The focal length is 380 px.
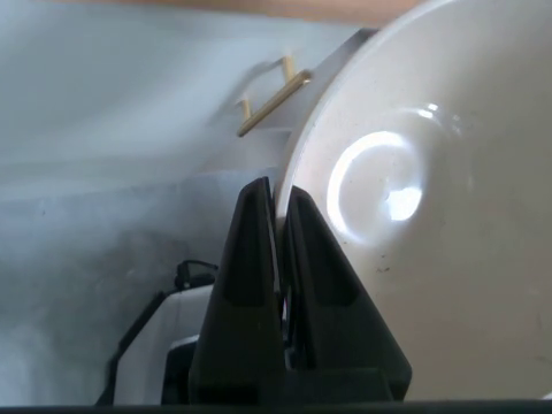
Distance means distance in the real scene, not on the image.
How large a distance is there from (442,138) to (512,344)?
86mm

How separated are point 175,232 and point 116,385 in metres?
0.369

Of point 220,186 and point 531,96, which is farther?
point 220,186

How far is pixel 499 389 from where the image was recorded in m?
0.141

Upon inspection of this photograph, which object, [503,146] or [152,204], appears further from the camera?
[152,204]

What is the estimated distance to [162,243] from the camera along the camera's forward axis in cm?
88.6

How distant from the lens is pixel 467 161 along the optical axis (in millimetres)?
166

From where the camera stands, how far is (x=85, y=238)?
2.641 ft

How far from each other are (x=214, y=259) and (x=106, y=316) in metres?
0.287

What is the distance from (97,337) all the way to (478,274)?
0.863 m

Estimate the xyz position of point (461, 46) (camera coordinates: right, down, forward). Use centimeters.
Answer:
(6.5, -5.6, 13.6)

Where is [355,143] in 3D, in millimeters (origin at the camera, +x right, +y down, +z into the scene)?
(32, -26, 157)

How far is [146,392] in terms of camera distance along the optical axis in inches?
24.52

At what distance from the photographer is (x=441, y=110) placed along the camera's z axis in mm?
159

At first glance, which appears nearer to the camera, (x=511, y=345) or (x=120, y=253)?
(x=511, y=345)

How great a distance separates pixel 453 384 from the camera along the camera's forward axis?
147mm

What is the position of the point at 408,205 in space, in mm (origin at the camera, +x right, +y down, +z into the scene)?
(59, -1, 173)

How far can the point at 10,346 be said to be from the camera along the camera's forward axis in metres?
0.736

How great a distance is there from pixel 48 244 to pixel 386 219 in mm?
811

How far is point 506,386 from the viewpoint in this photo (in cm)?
14.0

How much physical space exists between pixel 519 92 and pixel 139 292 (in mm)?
860
